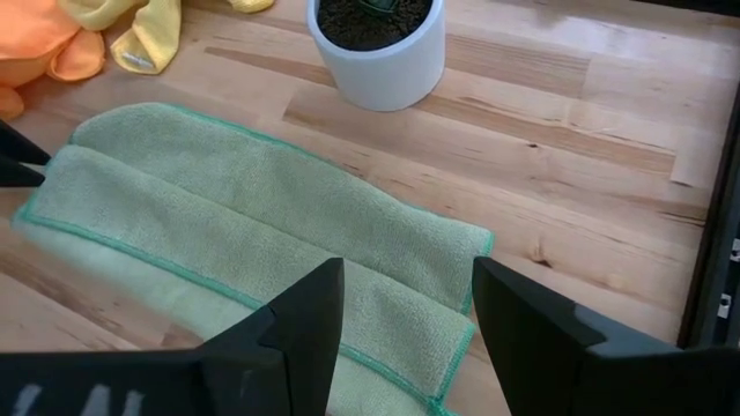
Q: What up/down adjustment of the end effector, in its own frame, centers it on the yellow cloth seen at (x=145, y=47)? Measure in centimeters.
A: 7.6 up
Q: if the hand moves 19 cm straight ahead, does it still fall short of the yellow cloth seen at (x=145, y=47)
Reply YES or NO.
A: YES
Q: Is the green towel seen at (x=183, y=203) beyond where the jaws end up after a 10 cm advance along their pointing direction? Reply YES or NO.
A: YES
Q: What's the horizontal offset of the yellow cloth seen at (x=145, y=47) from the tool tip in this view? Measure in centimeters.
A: 23.9 left
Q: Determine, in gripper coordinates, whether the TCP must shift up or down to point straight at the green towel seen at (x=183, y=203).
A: down
